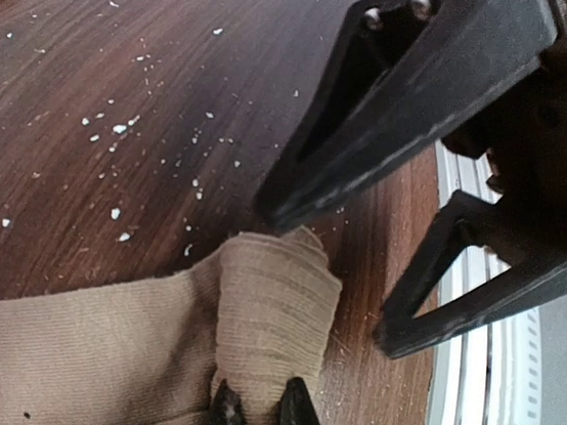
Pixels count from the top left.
Input: How far are the tips of the gripper jaws from the ribbed light-tan fabric sock near (103, 370)? Reply in plain English.
Output: 4.8 cm, roughly.
